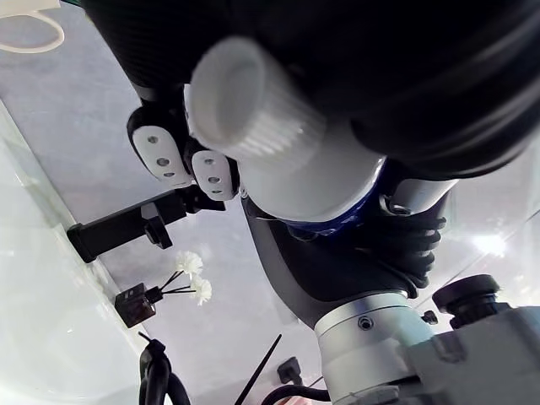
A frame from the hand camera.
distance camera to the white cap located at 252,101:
5.7 cm
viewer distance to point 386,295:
11.8 cm
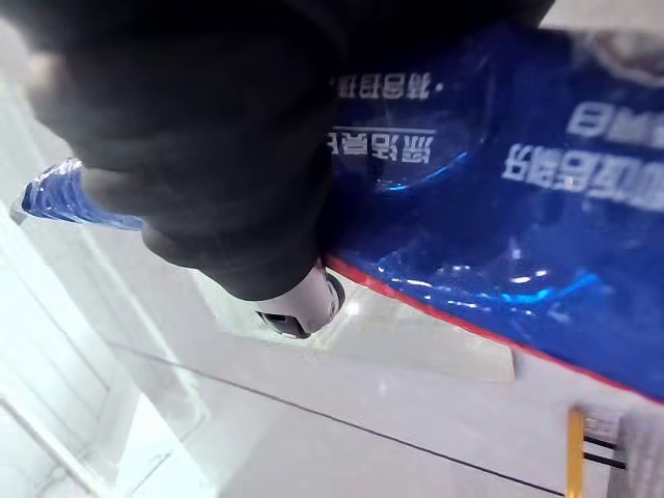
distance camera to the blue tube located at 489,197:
6.7 cm
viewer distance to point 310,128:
6.3 cm
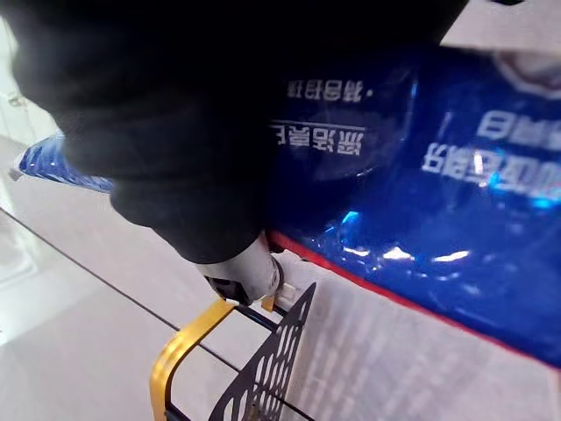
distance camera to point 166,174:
6.2 cm
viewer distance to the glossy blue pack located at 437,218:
6.3 cm
